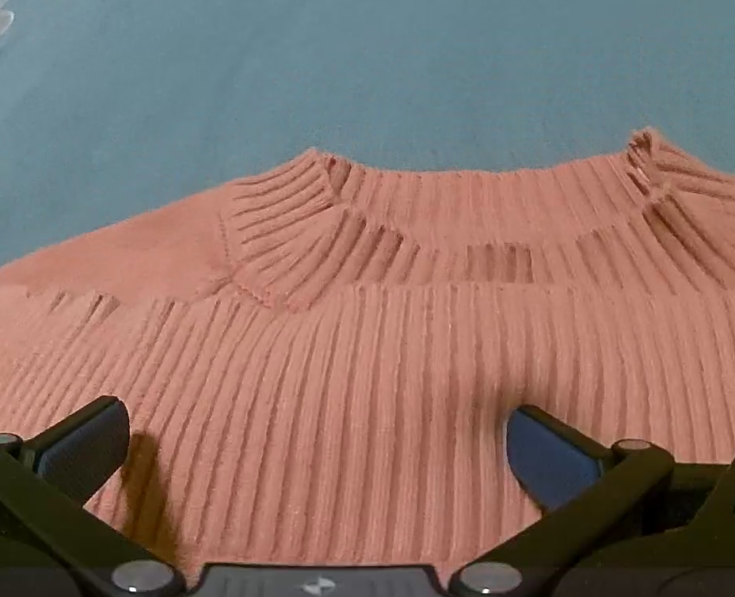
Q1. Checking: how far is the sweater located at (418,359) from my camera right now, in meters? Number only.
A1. 0.162

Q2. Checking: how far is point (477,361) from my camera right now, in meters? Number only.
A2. 0.159

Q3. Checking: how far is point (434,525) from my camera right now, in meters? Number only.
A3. 0.132

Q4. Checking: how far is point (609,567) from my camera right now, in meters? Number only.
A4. 0.059

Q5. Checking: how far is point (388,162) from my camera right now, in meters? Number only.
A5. 0.228

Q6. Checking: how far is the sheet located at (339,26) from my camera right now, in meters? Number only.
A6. 0.289

